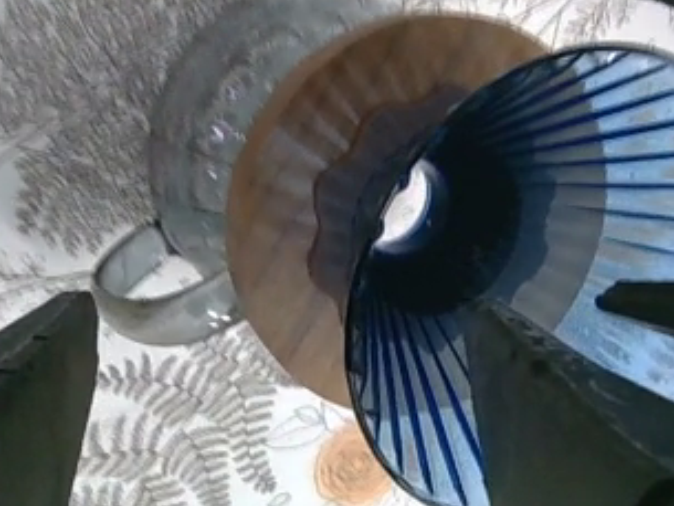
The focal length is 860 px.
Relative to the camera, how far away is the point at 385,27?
18.8 centimetres

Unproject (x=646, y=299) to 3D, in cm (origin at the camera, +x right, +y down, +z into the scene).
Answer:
(4.4, 0.6, 12.6)

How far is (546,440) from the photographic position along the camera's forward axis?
0.348 feet

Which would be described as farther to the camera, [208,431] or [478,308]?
[208,431]

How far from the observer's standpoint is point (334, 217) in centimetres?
19.5

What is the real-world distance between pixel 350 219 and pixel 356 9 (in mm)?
129

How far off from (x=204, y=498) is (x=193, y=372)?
5.4 centimetres

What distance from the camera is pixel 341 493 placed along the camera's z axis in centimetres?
35.9

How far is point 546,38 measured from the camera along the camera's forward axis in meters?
0.333

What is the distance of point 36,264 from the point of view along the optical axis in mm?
281

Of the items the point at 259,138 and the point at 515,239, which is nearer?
the point at 259,138

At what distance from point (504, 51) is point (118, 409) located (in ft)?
0.622

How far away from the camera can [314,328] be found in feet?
0.667

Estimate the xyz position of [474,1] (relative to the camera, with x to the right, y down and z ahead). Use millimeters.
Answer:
(50, -93, 316)

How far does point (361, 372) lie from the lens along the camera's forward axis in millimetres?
159

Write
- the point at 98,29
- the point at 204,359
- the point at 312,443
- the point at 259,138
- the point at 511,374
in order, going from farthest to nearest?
the point at 312,443 → the point at 204,359 → the point at 98,29 → the point at 259,138 → the point at 511,374

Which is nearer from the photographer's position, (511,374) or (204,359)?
(511,374)

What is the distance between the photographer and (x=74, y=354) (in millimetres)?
133

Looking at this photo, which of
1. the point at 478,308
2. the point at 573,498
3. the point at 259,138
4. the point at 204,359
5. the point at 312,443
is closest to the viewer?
the point at 573,498

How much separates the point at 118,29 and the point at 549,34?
16.5 centimetres

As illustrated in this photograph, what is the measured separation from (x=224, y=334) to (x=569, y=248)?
147mm

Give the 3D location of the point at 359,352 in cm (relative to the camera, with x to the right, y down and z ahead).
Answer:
(0.4, 1.8, 15.9)

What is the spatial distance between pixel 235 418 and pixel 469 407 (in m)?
0.152
